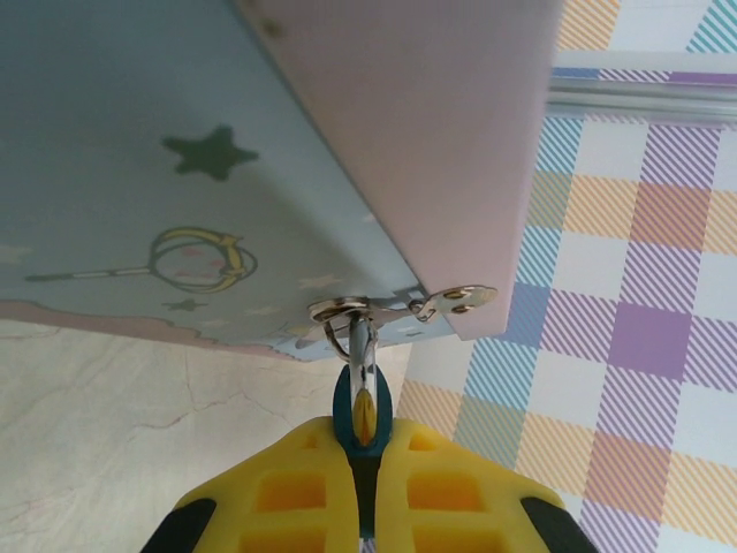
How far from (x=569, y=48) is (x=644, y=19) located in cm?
9.3

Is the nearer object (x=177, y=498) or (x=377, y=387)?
(x=377, y=387)

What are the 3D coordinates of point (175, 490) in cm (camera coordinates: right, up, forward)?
(-8.1, -9.2, 19.5)

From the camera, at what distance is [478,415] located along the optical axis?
2.073 feet

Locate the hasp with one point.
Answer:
[397, 305]

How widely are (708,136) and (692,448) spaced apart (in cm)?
42.0

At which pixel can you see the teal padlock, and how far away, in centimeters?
[343, 406], 8.6 centimeters

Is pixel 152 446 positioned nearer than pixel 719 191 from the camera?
Yes

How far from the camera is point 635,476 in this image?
0.563 metres

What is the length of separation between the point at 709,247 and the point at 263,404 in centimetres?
63.0

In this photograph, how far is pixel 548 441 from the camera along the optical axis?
1.967 ft

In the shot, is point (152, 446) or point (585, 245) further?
point (585, 245)

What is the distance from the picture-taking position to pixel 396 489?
0.065m

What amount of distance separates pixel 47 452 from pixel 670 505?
0.667 m

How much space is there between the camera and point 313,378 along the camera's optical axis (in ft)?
1.033

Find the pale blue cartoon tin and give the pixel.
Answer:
(173, 173)

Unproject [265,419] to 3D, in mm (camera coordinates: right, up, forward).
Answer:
(-55, -82, 260)

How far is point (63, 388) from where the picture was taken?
135mm

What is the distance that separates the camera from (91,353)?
0.464 feet

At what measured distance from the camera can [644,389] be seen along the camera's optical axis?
22.88 inches
